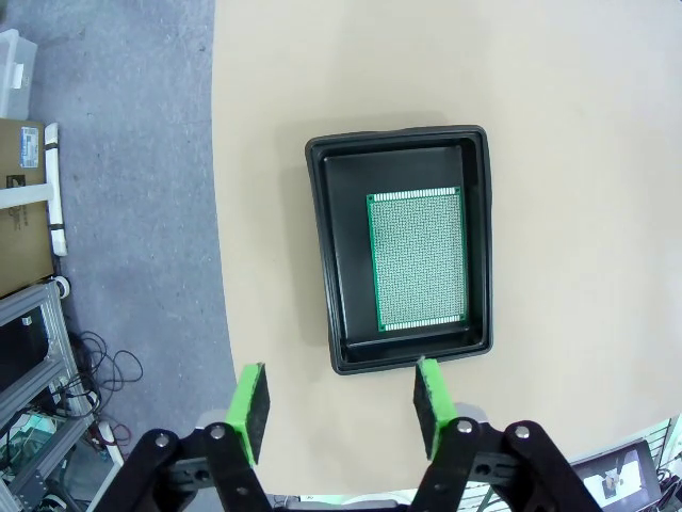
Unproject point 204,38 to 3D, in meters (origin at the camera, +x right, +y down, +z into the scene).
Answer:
(-0.438, -0.707, 1.029)

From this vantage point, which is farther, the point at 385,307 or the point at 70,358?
the point at 70,358

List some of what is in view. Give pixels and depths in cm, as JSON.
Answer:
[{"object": "tray", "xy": [346, 256], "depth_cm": 31.6}, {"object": "BCB", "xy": [417, 260], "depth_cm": 31.9}, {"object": "table", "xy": [577, 160], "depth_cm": 30.5}]

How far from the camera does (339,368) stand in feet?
1.01

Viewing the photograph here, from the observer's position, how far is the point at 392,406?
0.36 metres

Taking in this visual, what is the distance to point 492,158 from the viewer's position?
0.30 m

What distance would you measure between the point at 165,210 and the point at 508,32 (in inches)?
44.89

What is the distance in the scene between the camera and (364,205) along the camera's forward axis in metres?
0.31

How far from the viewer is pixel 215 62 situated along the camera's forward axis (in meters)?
0.28

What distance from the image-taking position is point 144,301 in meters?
1.23

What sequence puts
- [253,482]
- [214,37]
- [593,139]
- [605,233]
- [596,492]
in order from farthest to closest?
1. [596,492]
2. [605,233]
3. [593,139]
4. [214,37]
5. [253,482]

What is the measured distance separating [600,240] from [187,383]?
4.537 feet

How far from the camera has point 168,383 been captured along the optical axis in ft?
4.31

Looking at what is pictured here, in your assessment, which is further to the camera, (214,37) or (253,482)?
(214,37)

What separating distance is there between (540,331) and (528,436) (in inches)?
11.08

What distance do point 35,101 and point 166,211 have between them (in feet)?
2.45

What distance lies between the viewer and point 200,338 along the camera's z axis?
127.1cm

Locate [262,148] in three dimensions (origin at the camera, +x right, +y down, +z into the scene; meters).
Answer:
(-0.064, -0.090, 0.296)
